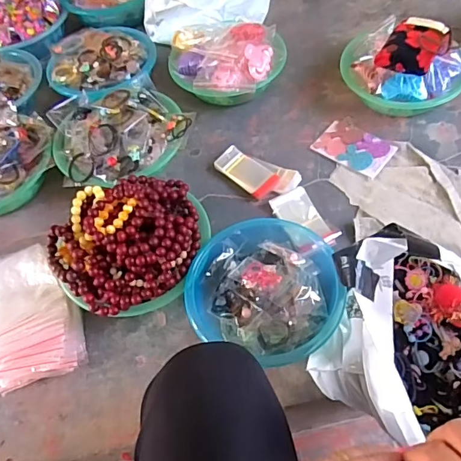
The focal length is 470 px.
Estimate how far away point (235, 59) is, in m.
0.906
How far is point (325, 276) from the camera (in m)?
0.658
